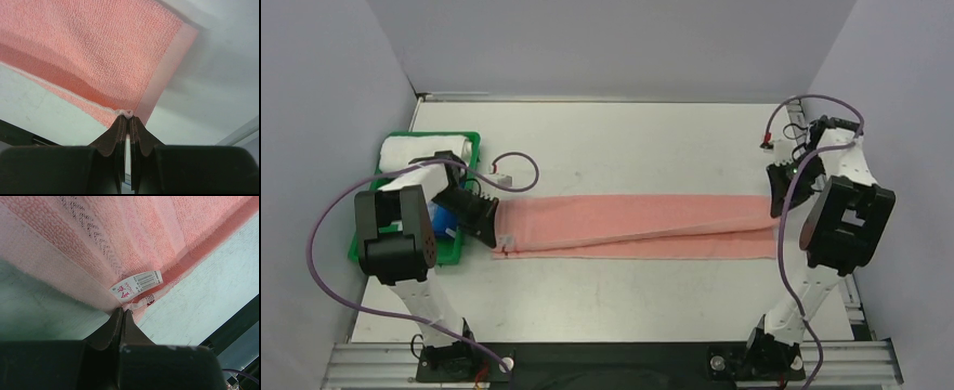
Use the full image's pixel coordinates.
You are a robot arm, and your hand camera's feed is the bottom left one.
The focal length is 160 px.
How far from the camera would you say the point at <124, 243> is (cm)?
around 12.2 centimeters
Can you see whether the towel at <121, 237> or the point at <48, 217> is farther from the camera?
the towel at <121, 237>
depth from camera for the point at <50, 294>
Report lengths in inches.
around 4.7 inches
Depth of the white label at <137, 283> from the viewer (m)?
around 0.140 meters
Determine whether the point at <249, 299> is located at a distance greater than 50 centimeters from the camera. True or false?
false
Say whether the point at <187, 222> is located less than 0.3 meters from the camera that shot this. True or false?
true
